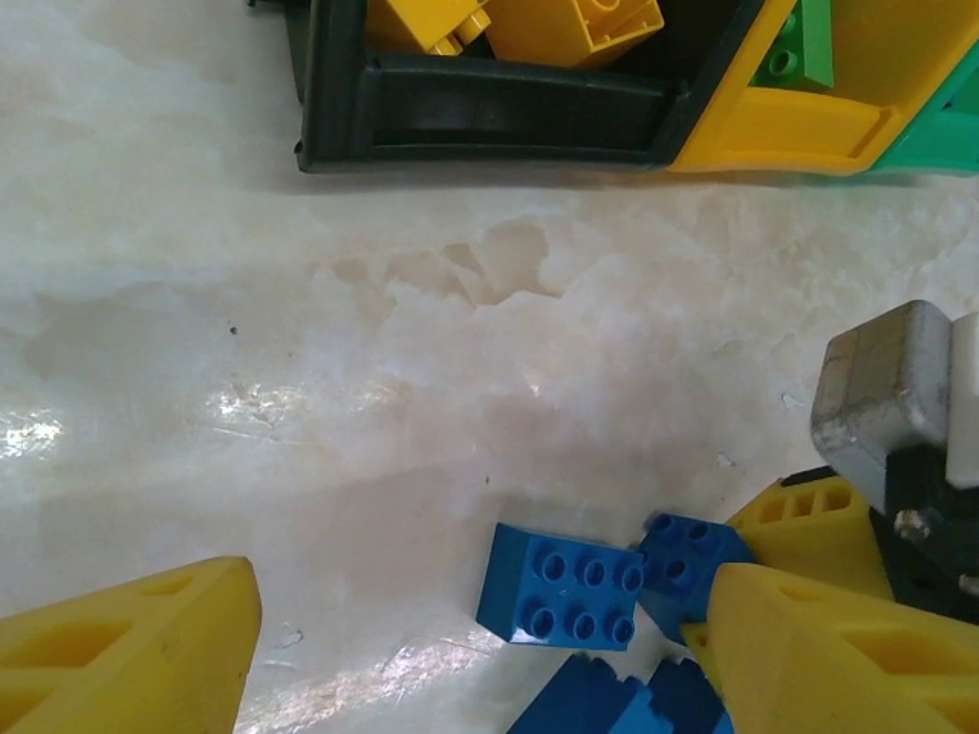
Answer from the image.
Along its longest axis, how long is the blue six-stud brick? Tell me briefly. I'd guess 5.0 centimetres.
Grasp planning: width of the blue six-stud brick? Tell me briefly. Just about 3.1 centimetres.
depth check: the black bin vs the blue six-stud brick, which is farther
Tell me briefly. That's the blue six-stud brick.
